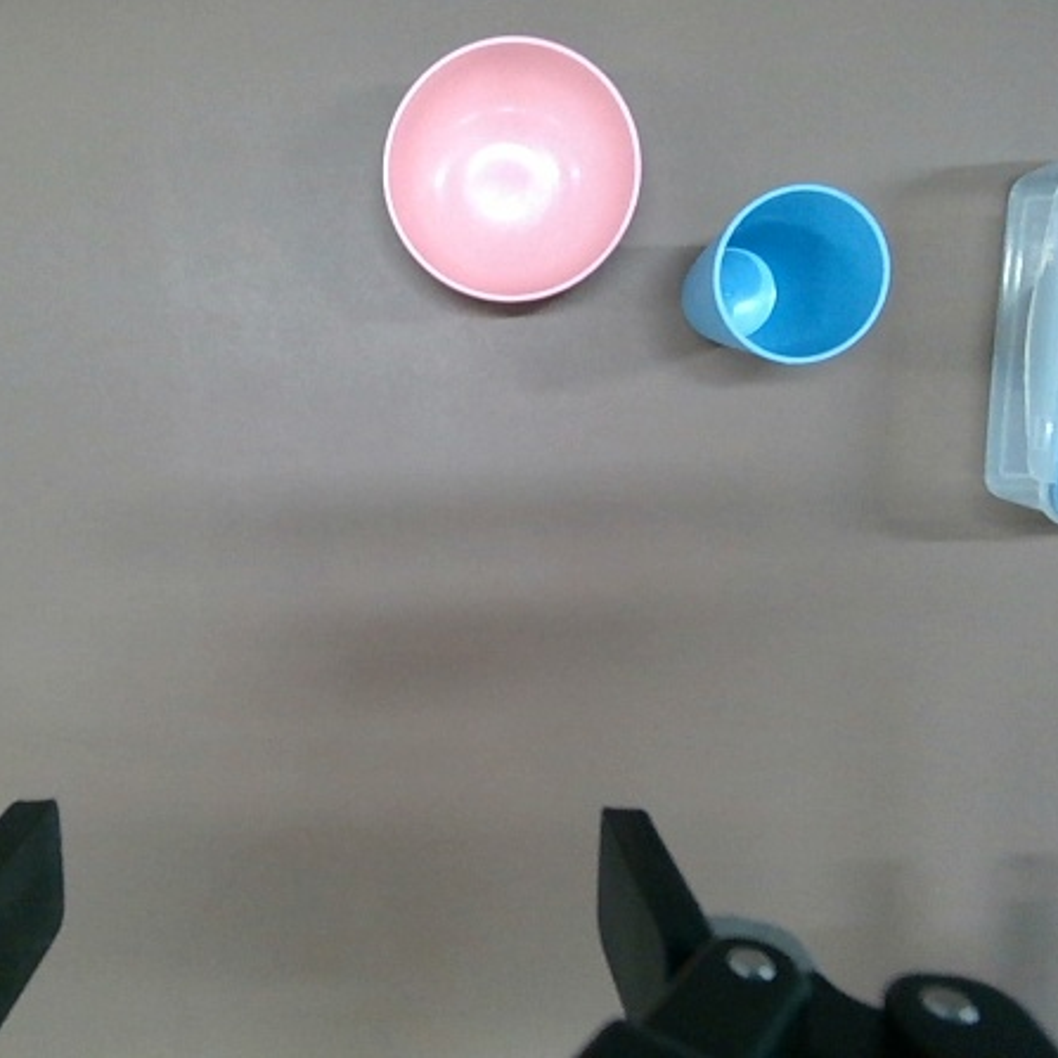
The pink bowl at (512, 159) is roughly 13.6 centimeters across.
